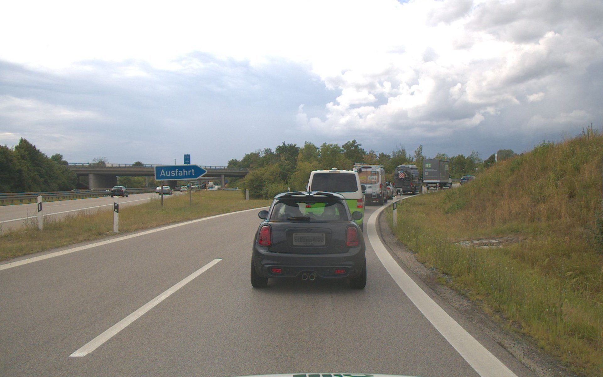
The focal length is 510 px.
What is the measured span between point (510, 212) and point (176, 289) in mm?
12087

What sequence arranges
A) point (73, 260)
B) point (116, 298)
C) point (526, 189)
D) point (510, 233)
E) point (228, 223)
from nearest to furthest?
point (116, 298) → point (73, 260) → point (510, 233) → point (526, 189) → point (228, 223)

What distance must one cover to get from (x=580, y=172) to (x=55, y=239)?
15.6 m

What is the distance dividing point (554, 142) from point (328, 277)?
19.3 meters

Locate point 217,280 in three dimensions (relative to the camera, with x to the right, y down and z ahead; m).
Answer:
(-1.44, 1.47, 8.23)

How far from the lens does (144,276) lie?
27.8 ft

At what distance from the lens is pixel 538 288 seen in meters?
7.64

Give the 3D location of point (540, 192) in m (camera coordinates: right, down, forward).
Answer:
(7.59, 0.23, 16.44)

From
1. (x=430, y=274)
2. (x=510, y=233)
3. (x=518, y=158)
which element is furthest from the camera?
(x=518, y=158)

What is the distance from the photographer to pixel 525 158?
24.9m

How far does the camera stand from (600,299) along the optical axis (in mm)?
8398

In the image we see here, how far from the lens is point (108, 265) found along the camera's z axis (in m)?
9.61

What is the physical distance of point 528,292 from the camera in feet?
23.0

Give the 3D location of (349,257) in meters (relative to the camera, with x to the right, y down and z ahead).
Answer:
(0.61, 0.97, 7.18)

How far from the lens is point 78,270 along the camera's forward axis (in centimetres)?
911

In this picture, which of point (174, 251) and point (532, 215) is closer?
point (174, 251)

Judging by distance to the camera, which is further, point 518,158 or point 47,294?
point 518,158

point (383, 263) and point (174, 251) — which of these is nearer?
point (383, 263)

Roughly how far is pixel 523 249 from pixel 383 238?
4269 mm

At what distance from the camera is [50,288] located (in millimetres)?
7508

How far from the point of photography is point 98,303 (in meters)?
6.61

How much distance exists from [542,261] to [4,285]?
32.8 ft

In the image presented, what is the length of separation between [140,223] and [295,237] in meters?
14.0
